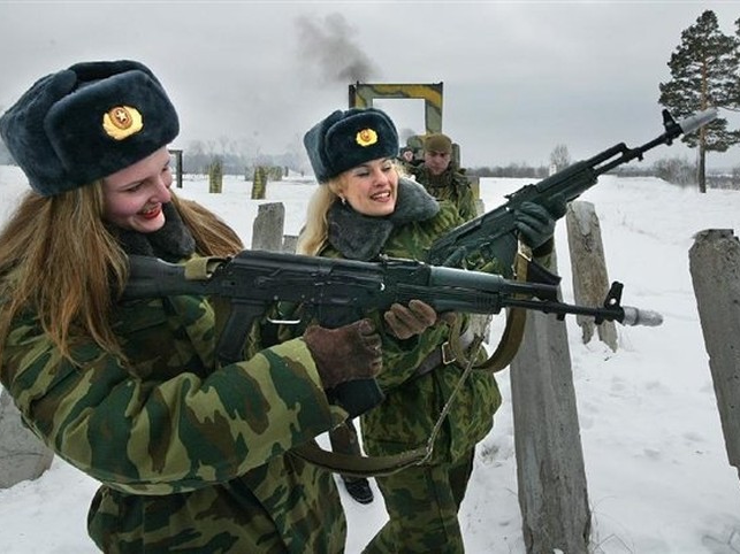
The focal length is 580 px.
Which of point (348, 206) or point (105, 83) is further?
point (348, 206)

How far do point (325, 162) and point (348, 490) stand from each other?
6.75 feet

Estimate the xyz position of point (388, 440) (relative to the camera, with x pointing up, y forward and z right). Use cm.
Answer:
(-64, 229, 7)

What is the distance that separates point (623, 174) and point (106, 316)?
2219 inches

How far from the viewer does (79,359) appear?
116cm

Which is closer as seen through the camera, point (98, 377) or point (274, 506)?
point (98, 377)

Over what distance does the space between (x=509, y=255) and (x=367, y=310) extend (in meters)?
1.17

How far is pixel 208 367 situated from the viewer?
1.48m

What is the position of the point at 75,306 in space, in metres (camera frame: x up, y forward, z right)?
(-0.06, 1.20, -0.61)

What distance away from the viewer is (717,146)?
3124cm

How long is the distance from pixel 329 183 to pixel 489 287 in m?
1.16

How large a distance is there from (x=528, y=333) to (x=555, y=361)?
19 centimetres

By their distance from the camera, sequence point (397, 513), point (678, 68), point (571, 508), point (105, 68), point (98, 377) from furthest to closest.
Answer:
point (678, 68), point (571, 508), point (397, 513), point (105, 68), point (98, 377)

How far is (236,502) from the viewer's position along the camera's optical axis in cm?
144

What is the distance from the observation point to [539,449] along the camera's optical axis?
282 cm

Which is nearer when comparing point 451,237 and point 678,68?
point 451,237

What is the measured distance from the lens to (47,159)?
4.16 ft

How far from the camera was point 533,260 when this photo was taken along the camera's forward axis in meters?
2.58

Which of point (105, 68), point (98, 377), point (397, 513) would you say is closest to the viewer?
point (98, 377)

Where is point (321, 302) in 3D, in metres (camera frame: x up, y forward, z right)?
(-0.07, 1.58, -0.13)

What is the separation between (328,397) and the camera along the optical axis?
1.33 metres

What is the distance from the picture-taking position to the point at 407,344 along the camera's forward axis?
6.57 ft

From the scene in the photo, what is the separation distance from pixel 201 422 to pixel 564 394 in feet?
7.21
